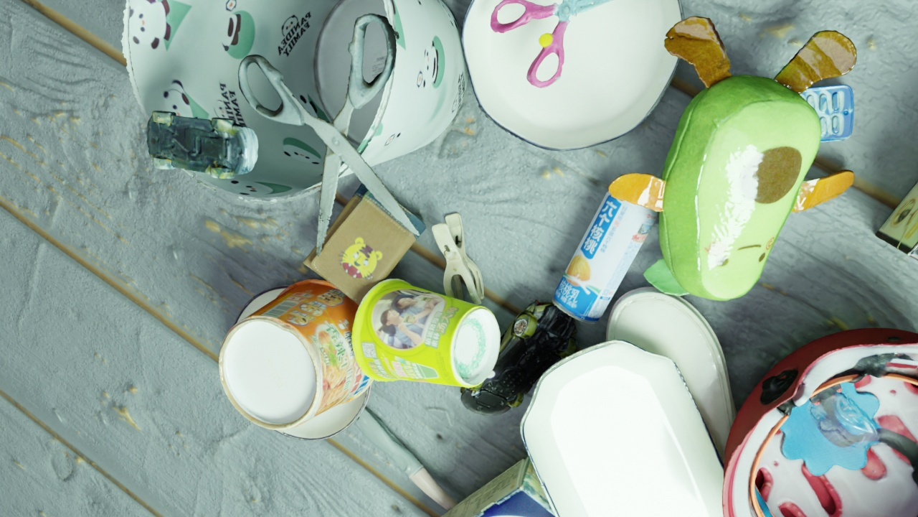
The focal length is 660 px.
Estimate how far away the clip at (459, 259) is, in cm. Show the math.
Opposite edges: (454, 212), (473, 303)
Physical span across the view ≈ 10.0 cm
Apparent span = √((473 − 454)² + (303 − 212)²) = 93 px
Distance from the camera = focal length × physical span / apparent span = 660 × 10.0 / 93 = 71.0 cm
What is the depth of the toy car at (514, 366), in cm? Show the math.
Opposite edges: (469, 409), (566, 313)
Physical span across the view ≈ 14.5 cm
Apparent span = √((566 − 469)² + (409 − 313)²) = 136 px
Distance from the camera = focal length × physical span / apparent span = 660 × 14.5 / 136 = 70.4 cm
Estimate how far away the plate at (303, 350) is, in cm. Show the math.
Opposite edges: (307, 279), (307, 439)
Physical span across the view ≈ 19.3 cm
Apparent span = 439 − 279 = 160 px
Distance from the camera = focal length × physical span / apparent span = 660 × 19.3 / 160 = 79.6 cm
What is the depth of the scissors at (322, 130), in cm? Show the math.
Opposite edges: (382, 16), (417, 237)
Physical span across the view ≈ 15.6 cm
Apparent span = √((417 − 382)² + (237 − 16)²) = 224 px
Distance from the camera = focal length × physical span / apparent span = 660 × 15.6 / 224 = 46.0 cm
